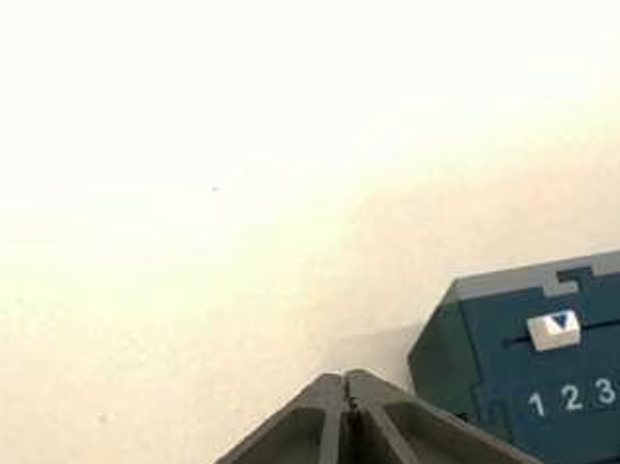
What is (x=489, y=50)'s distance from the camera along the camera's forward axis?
0.54 metres

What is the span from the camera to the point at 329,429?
11.1cm

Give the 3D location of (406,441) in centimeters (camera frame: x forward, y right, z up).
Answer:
(10.7, 1.2, -2.7)

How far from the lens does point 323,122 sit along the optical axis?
0.51 meters

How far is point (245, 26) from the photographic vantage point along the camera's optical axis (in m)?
0.53

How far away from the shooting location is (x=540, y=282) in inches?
14.66

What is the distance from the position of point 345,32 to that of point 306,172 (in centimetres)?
10.3

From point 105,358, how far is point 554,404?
222 millimetres

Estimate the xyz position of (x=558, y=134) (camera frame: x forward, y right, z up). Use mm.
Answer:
(513, 147, 58)

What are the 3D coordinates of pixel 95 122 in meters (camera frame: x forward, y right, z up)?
(0.495, -0.125, 0.063)

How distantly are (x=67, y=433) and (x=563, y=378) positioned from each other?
0.776 ft

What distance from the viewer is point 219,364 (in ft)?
1.43

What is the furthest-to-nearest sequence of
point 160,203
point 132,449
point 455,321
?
point 160,203, point 132,449, point 455,321

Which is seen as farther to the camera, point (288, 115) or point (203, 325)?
point (288, 115)

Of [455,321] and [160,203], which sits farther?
[160,203]

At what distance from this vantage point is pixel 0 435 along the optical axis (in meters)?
0.41

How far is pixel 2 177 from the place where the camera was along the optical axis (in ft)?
1.56

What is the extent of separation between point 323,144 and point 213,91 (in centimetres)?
7.4

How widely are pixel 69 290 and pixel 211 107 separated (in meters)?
0.14

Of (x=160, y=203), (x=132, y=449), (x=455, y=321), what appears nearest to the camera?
(x=455, y=321)

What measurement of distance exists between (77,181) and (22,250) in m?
0.05

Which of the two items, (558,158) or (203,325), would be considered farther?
(558,158)

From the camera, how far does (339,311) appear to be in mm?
455
